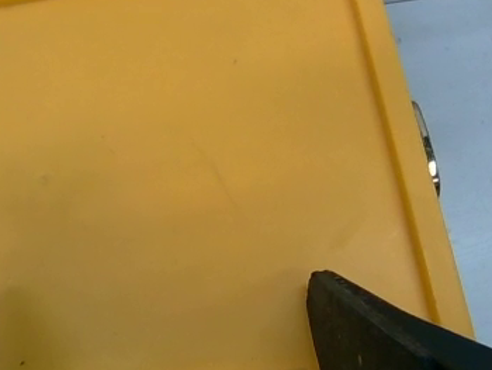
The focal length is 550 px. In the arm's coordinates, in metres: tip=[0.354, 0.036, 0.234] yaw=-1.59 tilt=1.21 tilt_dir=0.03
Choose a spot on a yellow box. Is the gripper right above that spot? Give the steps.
Yellow box: pixel (153, 131)
Going straight down, the gripper lands at: (149, 290)
Gap right in the picture ≈ 0.001 m
Gap up in the picture ≈ 0.050 m
Picture right, in the arm's axes = (cos(yaw), sin(yaw)) = (cos(-1.59), sin(-1.59)) = (-0.019, -1.000)
Picture up, in the arm's axes = (-sin(yaw), cos(yaw)) = (1.000, -0.019)
Move = gap right · picture right + gap up · picture up = 0.001 · (-0.019, -1.000) + 0.050 · (1.000, -0.019) = (0.050, -0.002) m
Target = tip + move = (0.354, 0.036) + (0.050, -0.002) = (0.404, 0.034) m
Distance to move = √(0.050² + (-0.002)²) = 0.050 m
Lined up (within 0.02 m)? 0.050 ≥ 0.02, so no
